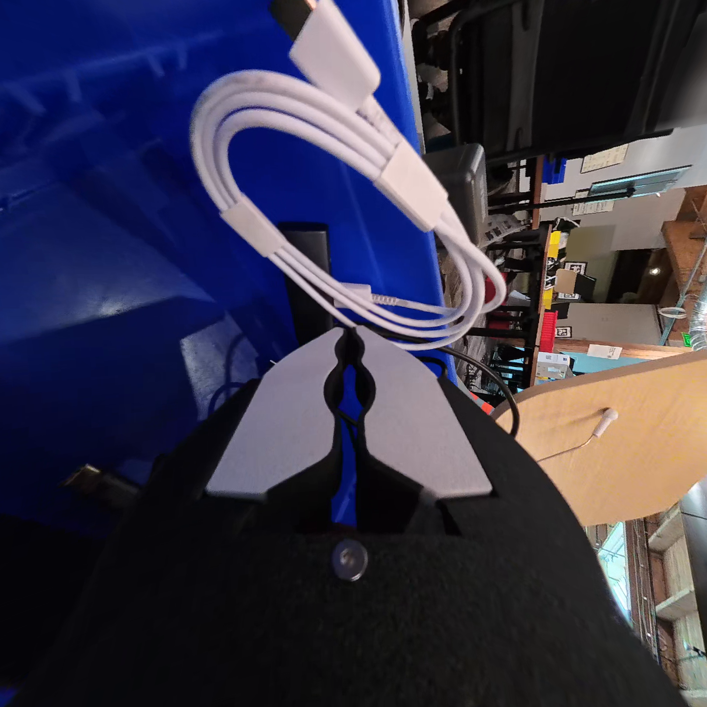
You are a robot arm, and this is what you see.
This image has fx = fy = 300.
The dark slab-shaped hub located at (310, 245) or the light wooden board located at (612, 440): which one is nearer the camera?
Answer: The dark slab-shaped hub
What depth would a depth sensor at the camera report for the blue bin located at (115, 191), in cm?
Answer: Approx. 11.2 cm
is the surface at (376, 423) closer than 4 cm to the camera
Write 1 for yes and 0 for no.
Answer: 0
Which is at less depth: the white plug located at (336, 61) or the surface at (171, 432)?
Answer: The white plug located at (336, 61)
Any idea how far the white plug located at (336, 61) is from the dark slab-shaped hub located at (310, 245), in cm?
Answer: Approx. 5.9 cm
How far away from the viewer does the surface at (451, 39) sit, in cm?
Answer: Approx. 101.5 cm
I'm trying to figure out if the surface at (30, 223) or the surface at (660, 163) is closer to the camera. Which?
Answer: The surface at (30, 223)
How far is the surface at (397, 503) from me, looking through this camera, in cm?
Answer: Approx. 6.9 cm
